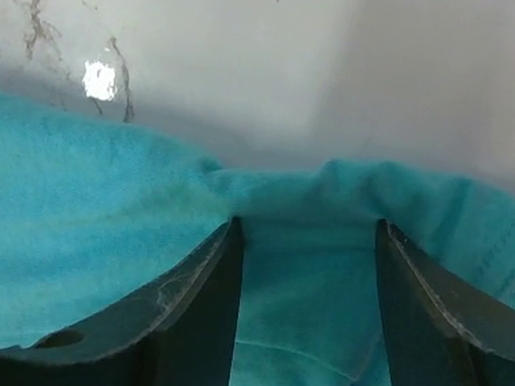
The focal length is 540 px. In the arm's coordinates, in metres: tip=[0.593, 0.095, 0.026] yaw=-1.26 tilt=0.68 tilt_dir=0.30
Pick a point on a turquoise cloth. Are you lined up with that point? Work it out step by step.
Turquoise cloth: at (25, 212)
Spot straight below the gripper: (307, 237)
Gap right in the picture ~ -0.076 m
Gap up in the picture ~ 0.008 m
Picture right, in the arm's axes = (cos(yaw), sin(yaw)) = (cos(-1.26), sin(-1.26)) = (0.306, -0.952)
Picture up, in the arm's axes = (-sin(yaw), cos(yaw)) = (0.952, 0.306)
Move = gap right * picture right + gap up * picture up = -0.076 * (0.306, -0.952) + 0.008 * (0.952, 0.306) = (-0.016, 0.075) m
New position = tip + move = (0.593, 0.095) + (-0.016, 0.075) = (0.577, 0.170) m
Length of the move = sqrt((-0.016)**2 + 0.075**2) = 0.077 m
Lined up (within 0.02 m)? 0.077 >= 0.02, so no
